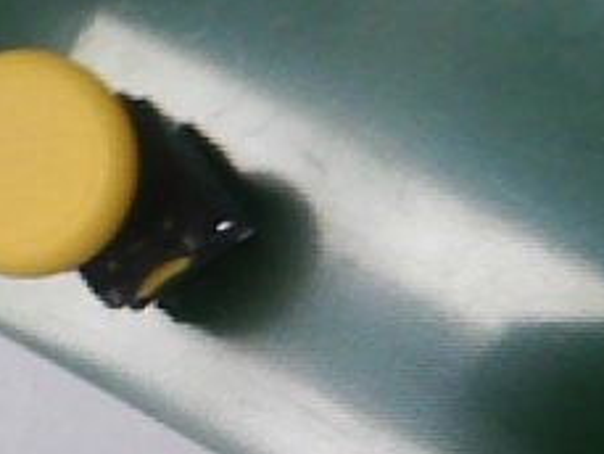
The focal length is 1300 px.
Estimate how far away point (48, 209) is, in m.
0.196
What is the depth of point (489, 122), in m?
0.271
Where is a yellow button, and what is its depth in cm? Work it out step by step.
Pixel: (25, 157)
Opposite edges: (26, 51), (26, 273)
Size in the image = 273 - 51 = 222 px
Physical size ~ 3.4 cm
Distance from the camera = focal length * physical size / size in the image = 1300 * 3.4 / 222 = 19.9 cm
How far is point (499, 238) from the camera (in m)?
0.270
